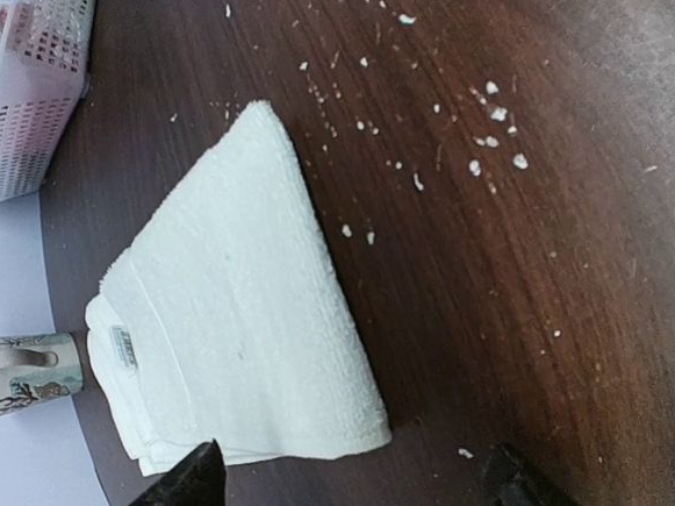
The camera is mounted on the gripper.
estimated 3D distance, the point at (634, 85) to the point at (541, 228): 4.7cm
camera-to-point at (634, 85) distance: 7.4cm
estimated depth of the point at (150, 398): 21.1cm
